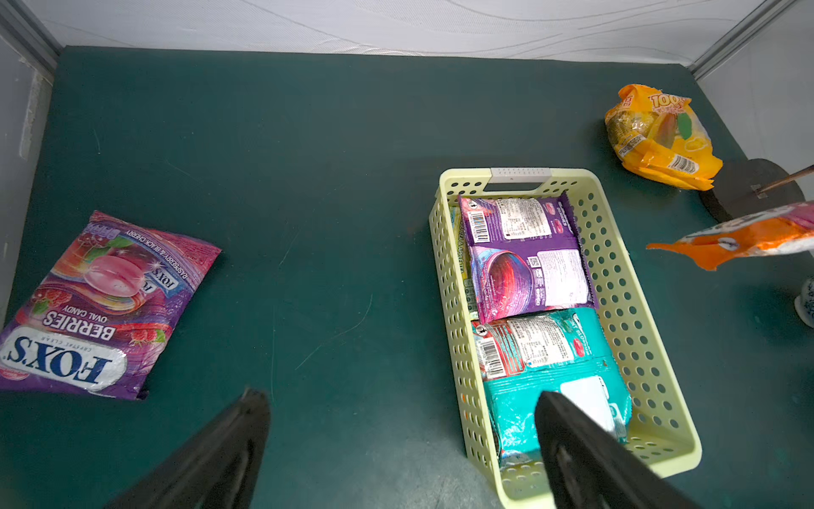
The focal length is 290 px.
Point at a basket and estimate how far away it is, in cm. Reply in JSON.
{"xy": [665, 444], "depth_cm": 27.5}
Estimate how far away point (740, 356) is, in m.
0.397
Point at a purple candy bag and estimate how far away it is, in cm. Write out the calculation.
Position in the image: (530, 271)
Endpoints: (519, 198), (538, 311)
Span in pixels = √((538 - 519)² + (311 - 198)²) = 115 px
Physical span ≈ 12.2 cm
Depth = focal length × physical span / span in pixels = 290 × 12.2 / 115 = 30.8 cm
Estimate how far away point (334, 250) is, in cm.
34.7
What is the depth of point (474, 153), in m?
0.433
